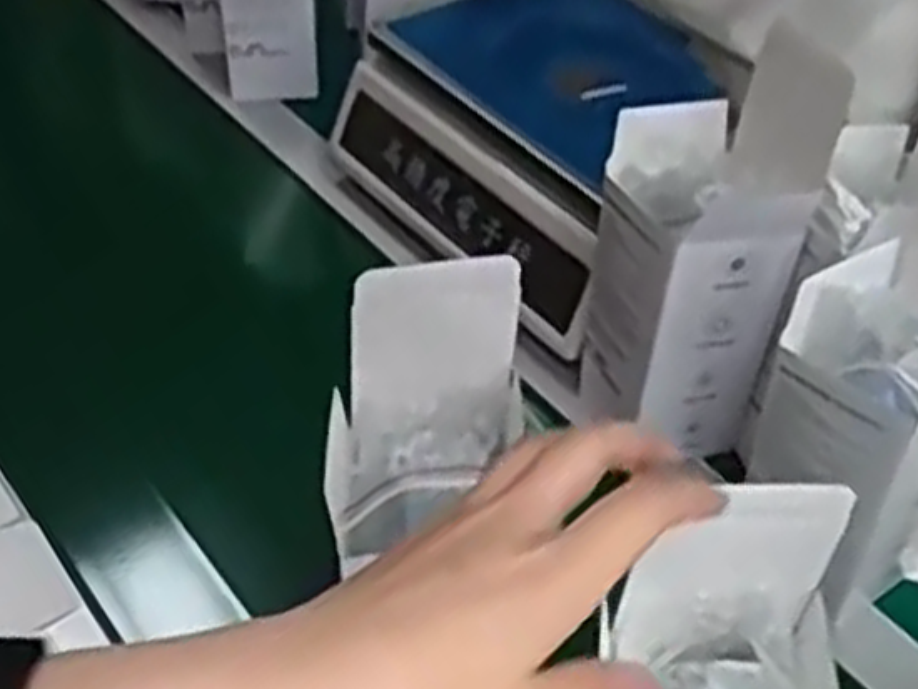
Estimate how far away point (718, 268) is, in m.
0.65
